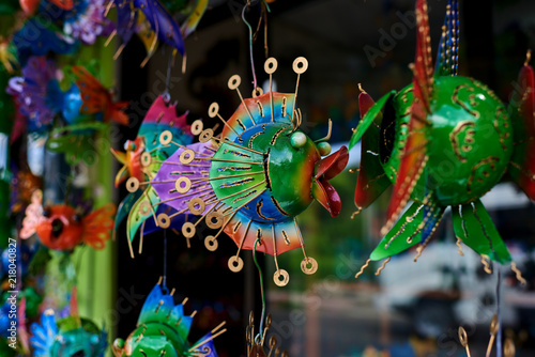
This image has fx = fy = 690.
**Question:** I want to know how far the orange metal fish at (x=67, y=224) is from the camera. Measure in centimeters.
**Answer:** 123.1 cm

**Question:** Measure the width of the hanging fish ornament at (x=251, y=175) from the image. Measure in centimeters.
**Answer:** 22.9 cm

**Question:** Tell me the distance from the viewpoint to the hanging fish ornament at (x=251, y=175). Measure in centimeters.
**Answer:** 79.2 cm

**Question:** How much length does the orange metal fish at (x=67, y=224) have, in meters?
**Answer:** 0.163 m

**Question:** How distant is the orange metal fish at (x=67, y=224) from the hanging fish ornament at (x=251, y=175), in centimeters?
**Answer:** 56.2 cm

